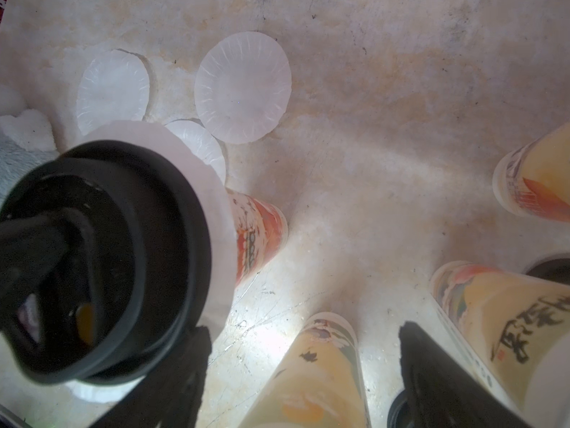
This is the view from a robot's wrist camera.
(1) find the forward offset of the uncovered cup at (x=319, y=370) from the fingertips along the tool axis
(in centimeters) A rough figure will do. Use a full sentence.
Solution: To be level with the uncovered cup at (x=319, y=370), the gripper must still advance 3 cm.
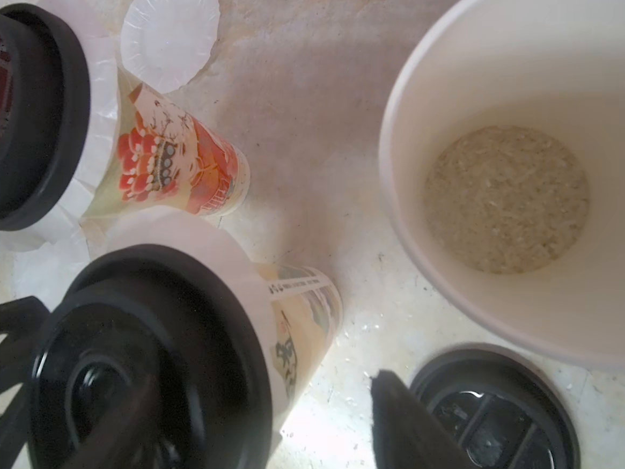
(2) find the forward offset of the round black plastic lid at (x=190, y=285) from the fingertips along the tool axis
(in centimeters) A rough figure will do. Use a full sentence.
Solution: To be level with the round black plastic lid at (x=190, y=285), the gripper must still advance 2 cm.
